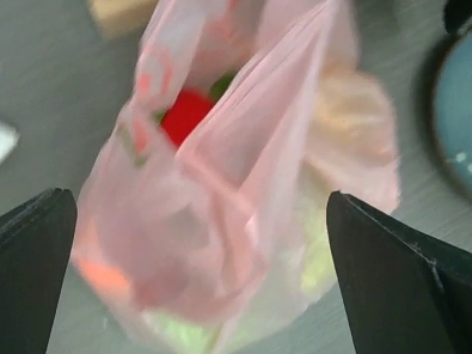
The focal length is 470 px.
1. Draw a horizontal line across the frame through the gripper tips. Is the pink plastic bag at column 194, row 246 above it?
No.
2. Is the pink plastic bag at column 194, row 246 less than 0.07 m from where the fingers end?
No.
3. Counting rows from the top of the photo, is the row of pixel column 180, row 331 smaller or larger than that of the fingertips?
Larger.
